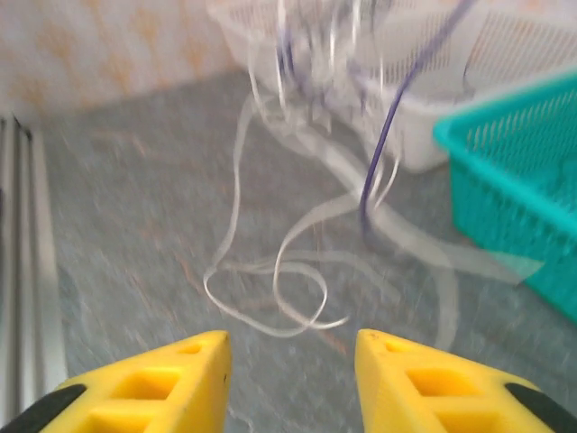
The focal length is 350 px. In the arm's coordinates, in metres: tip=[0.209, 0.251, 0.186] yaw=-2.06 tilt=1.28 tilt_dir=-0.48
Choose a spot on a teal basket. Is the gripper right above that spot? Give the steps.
Teal basket: at (511, 148)
Going straight down, the gripper lands: below the image
Offset right in the image ≈ 0.220 m
Offset up in the image ≈ 0.262 m
Image right, in the arm's axes = (cos(yaw), sin(yaw)) = (cos(-2.06), sin(-2.06)) = (-0.470, -0.883)
Image up, in the arm's axes = (-sin(yaw), cos(yaw)) = (0.883, -0.470)
Move = offset right · image right + offset up · image up = 0.220 · (-0.470, -0.883) + 0.262 · (0.883, -0.470) = (0.128, -0.317) m
Target = tip + move = (0.209, 0.251) + (0.128, -0.317) = (0.337, -0.066) m
Distance to move = √(0.128² + (-0.317)²) = 0.342 m
Lined up (within 0.02 m)? 0.342 ≥ 0.02, so no
